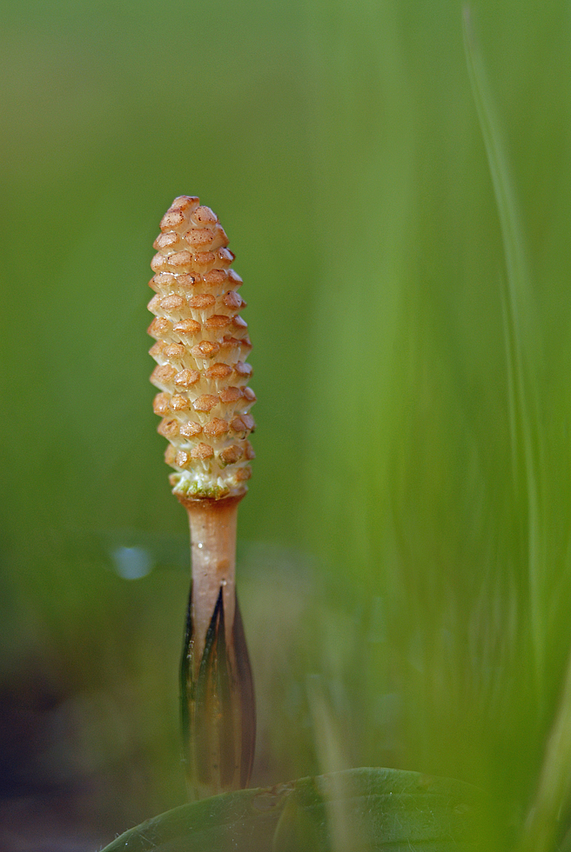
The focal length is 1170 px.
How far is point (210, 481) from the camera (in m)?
0.123
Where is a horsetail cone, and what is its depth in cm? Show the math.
Pixel: (204, 478)
Endpoints: (187, 196), (222, 791)
Apparent size = √((222 - 187)² + (791 - 196)²) = 596 px
True size ≈ 6.2 cm
Distance from the camera = focal length · true size / apparent size = 1170 · 6.2 / 596 = 12.2 cm
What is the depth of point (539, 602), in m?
0.096
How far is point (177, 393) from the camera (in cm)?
12.0
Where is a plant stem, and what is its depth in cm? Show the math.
Pixel: (216, 656)
Endpoints: (211, 500), (218, 792)
Apparent size = √((218 - 211)² + (792 - 500)²) = 292 px
True size ≈ 3.1 cm
Distance from the camera = focal length · true size / apparent size = 1170 · 3.1 / 292 = 12.4 cm
